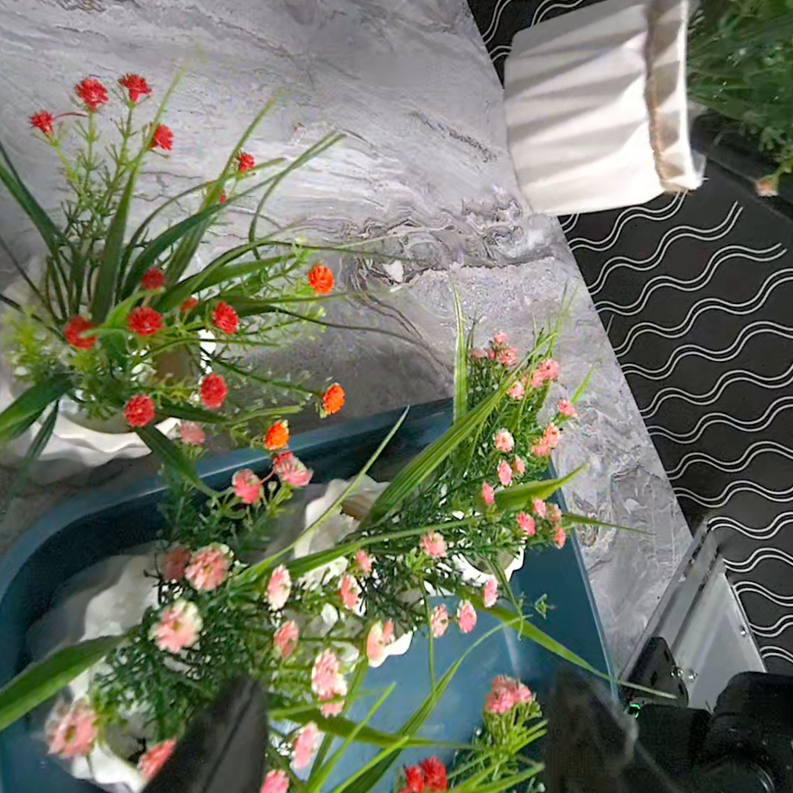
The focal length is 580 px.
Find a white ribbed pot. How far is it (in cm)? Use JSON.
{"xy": [598, 66], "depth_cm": 26.7}
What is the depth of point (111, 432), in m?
0.225
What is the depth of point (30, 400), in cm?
17.3
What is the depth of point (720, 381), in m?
0.665
